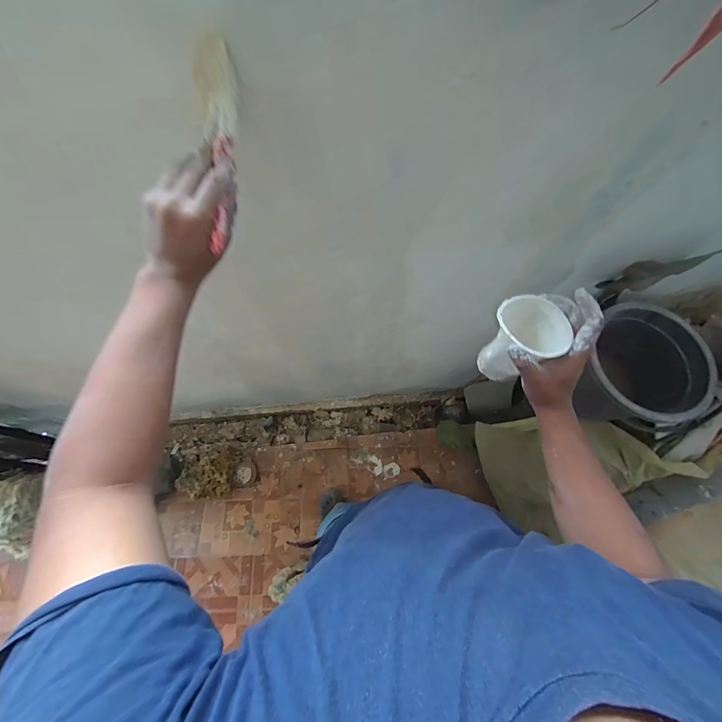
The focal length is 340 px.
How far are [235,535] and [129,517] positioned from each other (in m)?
1.304

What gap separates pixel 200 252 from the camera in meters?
0.350

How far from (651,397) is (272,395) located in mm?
1352

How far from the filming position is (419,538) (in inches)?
11.79

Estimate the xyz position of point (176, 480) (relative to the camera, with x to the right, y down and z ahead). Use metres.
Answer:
(-0.740, 0.478, 1.376)

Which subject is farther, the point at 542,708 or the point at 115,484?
the point at 115,484

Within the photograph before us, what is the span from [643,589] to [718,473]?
3.574ft

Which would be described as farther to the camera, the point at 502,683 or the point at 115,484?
the point at 115,484

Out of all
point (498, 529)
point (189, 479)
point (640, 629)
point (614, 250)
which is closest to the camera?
point (640, 629)

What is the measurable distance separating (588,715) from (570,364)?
0.333 meters

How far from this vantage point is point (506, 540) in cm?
31.0

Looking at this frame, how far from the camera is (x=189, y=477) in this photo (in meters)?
1.374

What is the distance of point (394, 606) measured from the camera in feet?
0.666

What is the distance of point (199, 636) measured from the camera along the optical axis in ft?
0.707

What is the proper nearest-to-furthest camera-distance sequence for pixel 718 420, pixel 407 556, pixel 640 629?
pixel 640 629, pixel 407 556, pixel 718 420

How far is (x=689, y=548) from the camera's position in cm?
95.3

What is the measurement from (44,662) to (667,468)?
1.239 metres

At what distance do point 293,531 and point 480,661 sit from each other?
136.9 cm

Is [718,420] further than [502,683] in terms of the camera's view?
Yes

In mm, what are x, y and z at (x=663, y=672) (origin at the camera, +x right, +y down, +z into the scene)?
(152, 156, 172)

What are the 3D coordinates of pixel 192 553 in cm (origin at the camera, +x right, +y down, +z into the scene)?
(-67.4, 76.8, 137.1)

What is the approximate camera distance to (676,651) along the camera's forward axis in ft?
0.610

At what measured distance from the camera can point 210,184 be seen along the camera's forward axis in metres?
0.330
